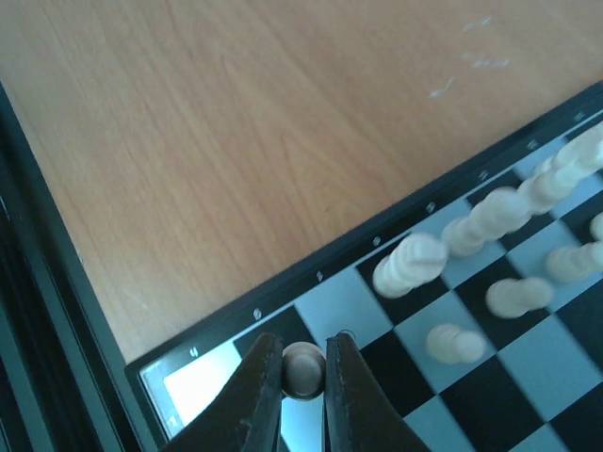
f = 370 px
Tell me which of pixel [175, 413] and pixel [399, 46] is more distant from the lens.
pixel [399, 46]

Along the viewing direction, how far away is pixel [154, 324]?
about 7.0 in

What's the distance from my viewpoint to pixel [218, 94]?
about 8.4 in

